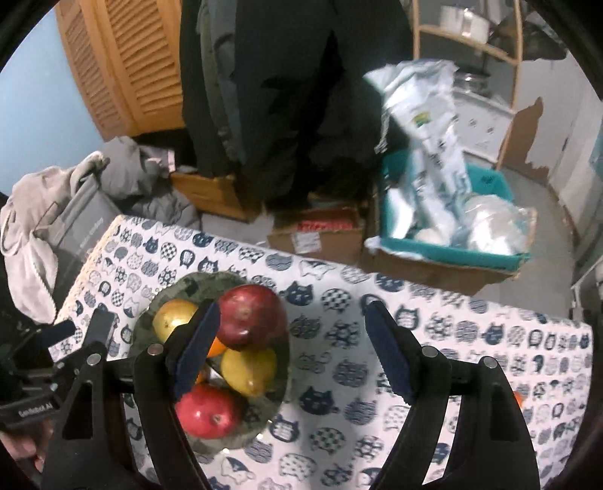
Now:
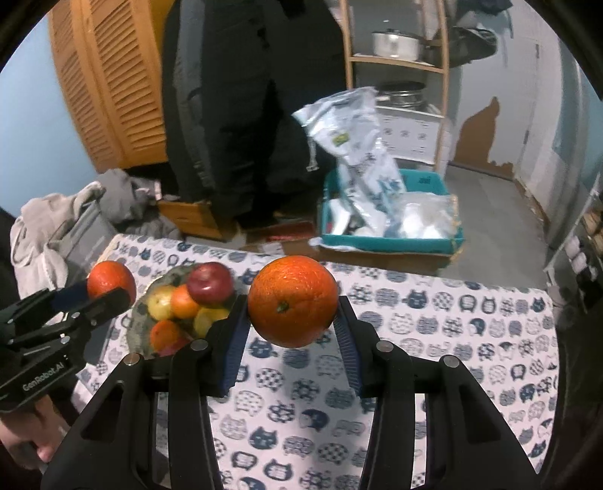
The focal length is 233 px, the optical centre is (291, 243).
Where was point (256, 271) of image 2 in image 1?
[306, 286]
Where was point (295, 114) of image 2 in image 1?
[368, 76]
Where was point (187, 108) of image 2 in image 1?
[214, 58]
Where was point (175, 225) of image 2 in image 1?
[190, 202]
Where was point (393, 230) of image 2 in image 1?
[463, 238]
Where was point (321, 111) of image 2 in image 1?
[401, 79]
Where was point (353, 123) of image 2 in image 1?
[429, 101]
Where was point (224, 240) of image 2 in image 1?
[246, 221]
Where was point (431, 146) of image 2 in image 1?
[497, 143]
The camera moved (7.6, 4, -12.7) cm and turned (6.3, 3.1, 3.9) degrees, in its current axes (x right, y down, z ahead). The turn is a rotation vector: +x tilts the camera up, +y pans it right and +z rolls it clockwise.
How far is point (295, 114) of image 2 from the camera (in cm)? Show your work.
Same point in image 1: (368, 76)
Lens distortion: too large to triangulate
Depth ~ 43.4 cm
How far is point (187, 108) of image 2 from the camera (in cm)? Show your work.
Same point in image 1: (214, 58)
Lens distortion: too large to triangulate
Depth ~ 47.5 cm
